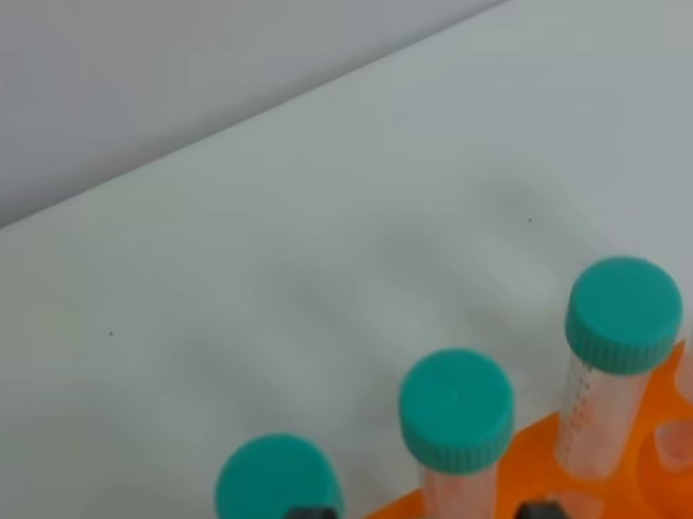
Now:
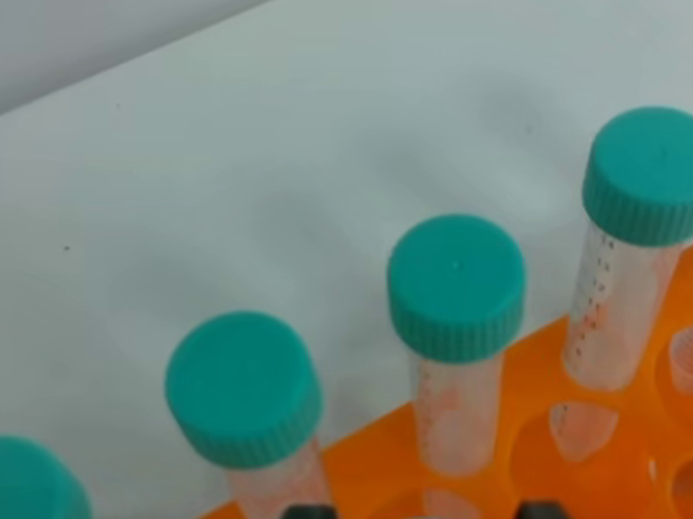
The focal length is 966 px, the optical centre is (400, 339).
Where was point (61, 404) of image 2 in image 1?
[108, 473]
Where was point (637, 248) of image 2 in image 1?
[610, 374]
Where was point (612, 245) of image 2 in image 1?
[590, 370]
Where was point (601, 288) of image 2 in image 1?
[583, 400]
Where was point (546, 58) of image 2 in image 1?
[550, 150]
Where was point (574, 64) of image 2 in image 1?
[575, 156]
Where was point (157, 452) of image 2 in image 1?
[193, 518]
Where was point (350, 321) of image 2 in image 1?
[368, 398]
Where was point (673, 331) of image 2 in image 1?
[653, 425]
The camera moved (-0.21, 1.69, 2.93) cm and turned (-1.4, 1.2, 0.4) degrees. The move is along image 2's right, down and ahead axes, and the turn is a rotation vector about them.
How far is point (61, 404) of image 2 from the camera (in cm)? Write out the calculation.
Match in image 1: (108, 473)
Lens distortion: small
Corrected for the turn = (108, 473) rotated by (1.4, -1.2, -0.4) degrees = (88, 452)
Disparity in y = 452 - 404 = 48 px
Pixels from centre = 452 - 339 = 113 px
Depth = (focal length × move down - pixels from centre × move ahead) / disparity = (966 × 1.69 - 113 × 2.93) / 48 = (1632.54 - 331.09) / 48 = 1301.45 / 48 = 27.1 cm
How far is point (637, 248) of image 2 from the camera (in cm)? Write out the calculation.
Match in image 1: (610, 374)
Lens distortion: small
Corrected for the turn = (610, 374) rotated by (1.4, -1.2, -0.4) degrees = (589, 349)
Disparity in y = 349 - 248 = 101 px
Pixels from centre = 349 - 339 = 10 px
Depth = (focal length × move down - pixels from centre × move ahead) / disparity = (966 × 1.69 - 10 × 2.93) / 101 = (1632.54 - 29.3) / 101 = 1603.24 / 101 = 15.9 cm
